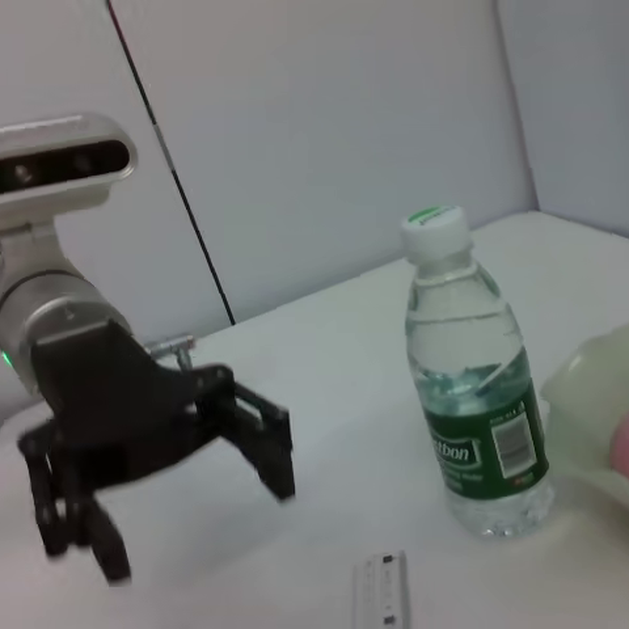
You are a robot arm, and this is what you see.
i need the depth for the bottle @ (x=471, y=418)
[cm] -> 39.3 cm
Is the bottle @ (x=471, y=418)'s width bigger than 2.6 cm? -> Yes
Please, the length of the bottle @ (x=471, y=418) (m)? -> 0.179 m
